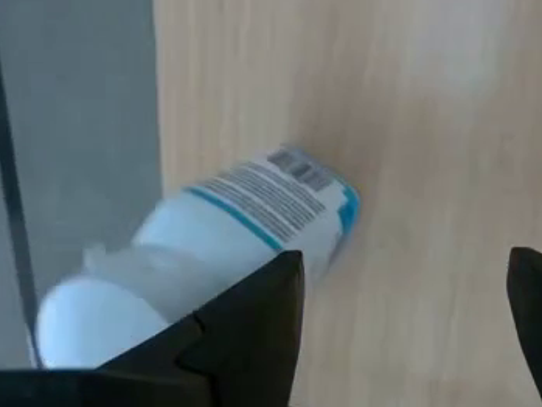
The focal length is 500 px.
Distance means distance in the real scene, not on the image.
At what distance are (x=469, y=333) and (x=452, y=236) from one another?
1.34 inches

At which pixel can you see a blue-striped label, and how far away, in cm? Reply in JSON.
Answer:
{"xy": [275, 201], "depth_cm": 12.9}

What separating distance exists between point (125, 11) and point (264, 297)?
893 mm

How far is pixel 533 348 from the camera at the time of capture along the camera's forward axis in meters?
0.087

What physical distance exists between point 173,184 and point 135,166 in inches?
31.00

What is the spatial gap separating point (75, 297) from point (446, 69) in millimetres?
107

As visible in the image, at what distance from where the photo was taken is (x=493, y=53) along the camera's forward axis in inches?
5.04

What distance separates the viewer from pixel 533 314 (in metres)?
0.086

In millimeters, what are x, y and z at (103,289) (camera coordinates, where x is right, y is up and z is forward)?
(-30, -16, 100)

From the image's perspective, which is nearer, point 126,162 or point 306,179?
point 306,179

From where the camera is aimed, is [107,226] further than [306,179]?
Yes

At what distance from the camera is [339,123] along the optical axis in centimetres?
15.6

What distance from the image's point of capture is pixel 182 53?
175 millimetres

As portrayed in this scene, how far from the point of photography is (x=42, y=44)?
3.211ft

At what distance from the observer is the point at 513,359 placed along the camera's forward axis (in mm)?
153

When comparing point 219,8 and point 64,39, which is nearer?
point 219,8

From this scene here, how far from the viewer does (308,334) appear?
188 millimetres

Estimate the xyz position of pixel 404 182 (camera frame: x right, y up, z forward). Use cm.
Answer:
(4.1, 0.6, 15.2)
